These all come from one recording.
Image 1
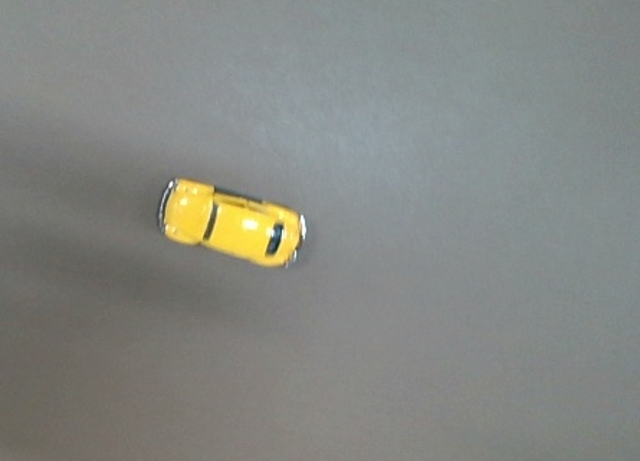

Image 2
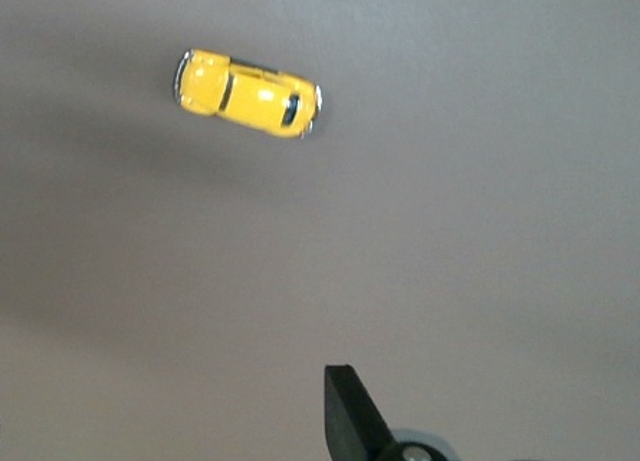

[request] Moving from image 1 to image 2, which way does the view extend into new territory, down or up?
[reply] Down.
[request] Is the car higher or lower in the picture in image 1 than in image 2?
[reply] Lower.
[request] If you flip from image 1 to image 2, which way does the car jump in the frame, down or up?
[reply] Up.
